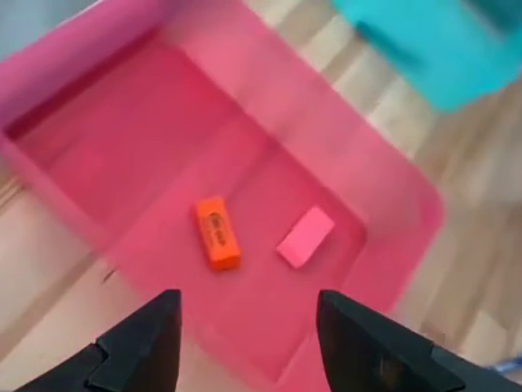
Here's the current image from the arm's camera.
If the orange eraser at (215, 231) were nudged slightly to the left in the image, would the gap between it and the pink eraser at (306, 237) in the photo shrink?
no
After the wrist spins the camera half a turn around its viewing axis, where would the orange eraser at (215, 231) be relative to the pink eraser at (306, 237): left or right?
right
